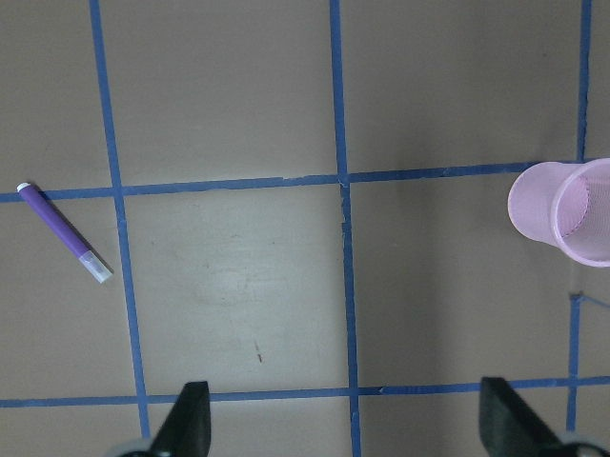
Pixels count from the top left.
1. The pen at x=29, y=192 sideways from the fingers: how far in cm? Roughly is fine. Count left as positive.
31
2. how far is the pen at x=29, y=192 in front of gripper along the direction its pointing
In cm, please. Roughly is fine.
31
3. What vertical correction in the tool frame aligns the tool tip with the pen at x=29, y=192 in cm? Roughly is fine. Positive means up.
6
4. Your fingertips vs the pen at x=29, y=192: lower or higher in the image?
lower
